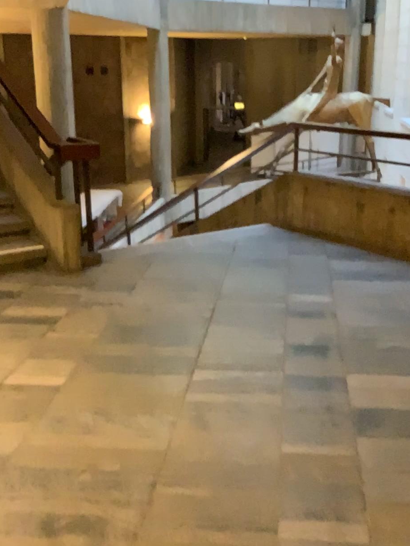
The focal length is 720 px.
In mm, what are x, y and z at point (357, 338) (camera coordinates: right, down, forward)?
(849, 362, 3952)

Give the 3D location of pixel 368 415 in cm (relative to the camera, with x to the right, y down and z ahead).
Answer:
(71, 62, 311)

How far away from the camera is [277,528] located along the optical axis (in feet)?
7.80

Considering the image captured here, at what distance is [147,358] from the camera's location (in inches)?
148

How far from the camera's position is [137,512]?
2484 millimetres

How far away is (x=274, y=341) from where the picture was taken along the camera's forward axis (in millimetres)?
3932

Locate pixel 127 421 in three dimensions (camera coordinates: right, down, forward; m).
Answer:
(-0.33, 0.64, 3.09)

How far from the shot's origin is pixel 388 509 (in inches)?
97.6

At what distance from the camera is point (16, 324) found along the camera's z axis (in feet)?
13.8

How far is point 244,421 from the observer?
308cm

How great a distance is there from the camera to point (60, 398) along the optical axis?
131 inches

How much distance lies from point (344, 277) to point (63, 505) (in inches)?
113

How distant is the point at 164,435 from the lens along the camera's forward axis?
298 centimetres
